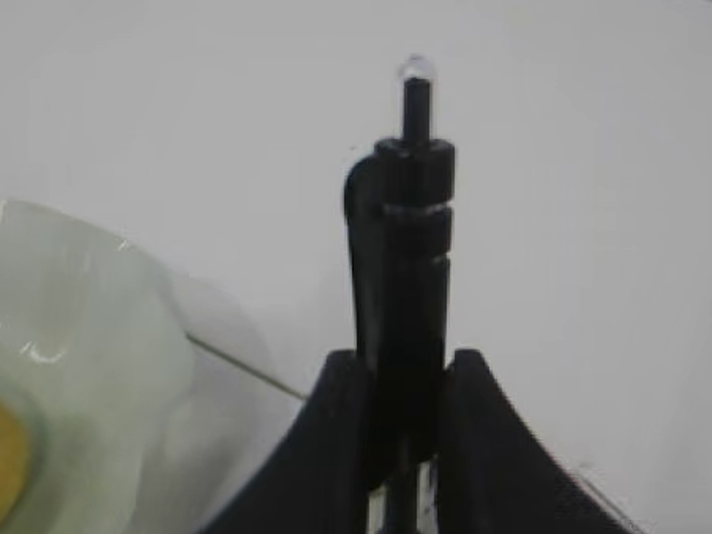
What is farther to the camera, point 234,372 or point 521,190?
point 521,190

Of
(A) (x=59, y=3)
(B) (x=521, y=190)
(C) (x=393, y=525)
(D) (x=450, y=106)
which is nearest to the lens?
(C) (x=393, y=525)

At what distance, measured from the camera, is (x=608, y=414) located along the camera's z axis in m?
0.402

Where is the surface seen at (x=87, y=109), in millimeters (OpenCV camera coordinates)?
(-181, -107, 534)

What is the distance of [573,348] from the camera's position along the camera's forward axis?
0.430 meters

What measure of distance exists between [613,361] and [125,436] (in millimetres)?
254

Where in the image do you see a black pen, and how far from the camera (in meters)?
[404, 242], 0.106 meters

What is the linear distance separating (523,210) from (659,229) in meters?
0.090

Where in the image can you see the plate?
[106, 319]

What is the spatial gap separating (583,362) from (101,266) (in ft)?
0.837

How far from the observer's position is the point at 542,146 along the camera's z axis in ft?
1.791

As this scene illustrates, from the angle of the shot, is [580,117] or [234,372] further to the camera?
[580,117]

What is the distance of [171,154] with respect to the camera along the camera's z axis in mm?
510

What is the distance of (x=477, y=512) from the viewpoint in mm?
77

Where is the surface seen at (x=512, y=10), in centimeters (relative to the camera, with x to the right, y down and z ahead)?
(13.8, -22.8, 66.8)

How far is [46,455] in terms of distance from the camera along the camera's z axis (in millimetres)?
366

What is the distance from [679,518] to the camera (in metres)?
0.367

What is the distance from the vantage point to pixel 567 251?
0.478m

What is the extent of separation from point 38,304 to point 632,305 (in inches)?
12.72
